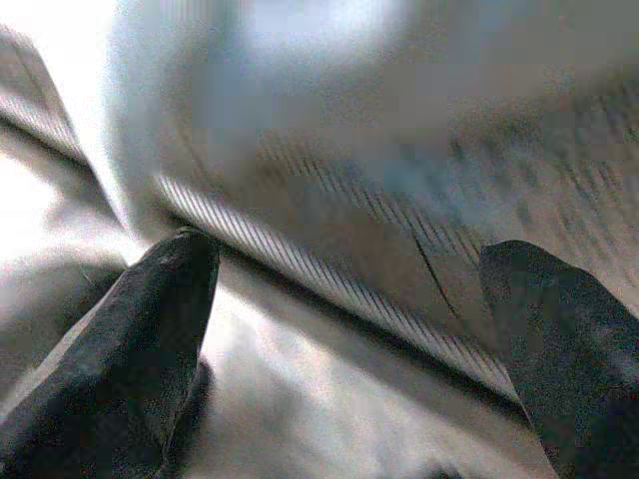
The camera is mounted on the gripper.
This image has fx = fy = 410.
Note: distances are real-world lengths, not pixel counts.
Can you measure point (x=226, y=377) to point (x=404, y=446)?
10.0 in
Tell me the distance from the viewpoint to point (x=226, y=377).
22.6 in
If you measured from the camera, would point (x=366, y=371) or point (x=109, y=440) be closer?
point (x=109, y=440)
Tell me the distance between point (x=568, y=425) and point (x=366, y=371).
19.7 in
Would point (x=568, y=425) be farther from the viewpoint than point (x=279, y=433)? (yes/no)
no
How far apart are point (x=279, y=433) and point (x=109, y=440) in real space, point to point?
21.2 in
